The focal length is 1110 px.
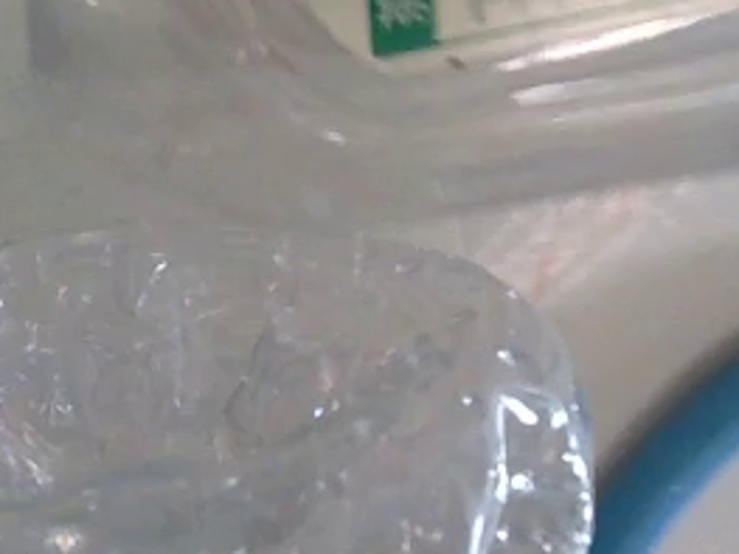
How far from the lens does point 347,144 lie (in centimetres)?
13.5

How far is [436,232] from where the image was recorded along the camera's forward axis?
0.460 ft

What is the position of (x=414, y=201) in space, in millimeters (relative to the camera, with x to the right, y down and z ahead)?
(5, -9, 139)

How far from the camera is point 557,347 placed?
0.144 metres

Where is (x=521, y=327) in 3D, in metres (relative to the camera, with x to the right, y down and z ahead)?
(0.018, 0.006, 0.140)

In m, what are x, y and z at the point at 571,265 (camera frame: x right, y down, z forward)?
(0.024, -0.001, 0.144)

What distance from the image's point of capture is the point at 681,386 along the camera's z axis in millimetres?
150

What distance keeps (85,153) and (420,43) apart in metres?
0.067

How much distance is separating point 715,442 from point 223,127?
7.4cm

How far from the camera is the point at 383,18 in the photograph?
7.5 cm

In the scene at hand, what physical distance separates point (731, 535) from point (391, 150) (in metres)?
0.072

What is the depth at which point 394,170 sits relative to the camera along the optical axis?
137 millimetres

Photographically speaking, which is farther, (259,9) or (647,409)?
(647,409)

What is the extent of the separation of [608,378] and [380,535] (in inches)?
2.99

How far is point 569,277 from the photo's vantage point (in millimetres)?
144

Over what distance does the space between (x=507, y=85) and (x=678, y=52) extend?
1.1 centimetres

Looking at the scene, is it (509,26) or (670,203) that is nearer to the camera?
(509,26)

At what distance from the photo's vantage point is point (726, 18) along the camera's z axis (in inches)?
3.09

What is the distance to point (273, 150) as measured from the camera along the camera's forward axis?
0.135 metres
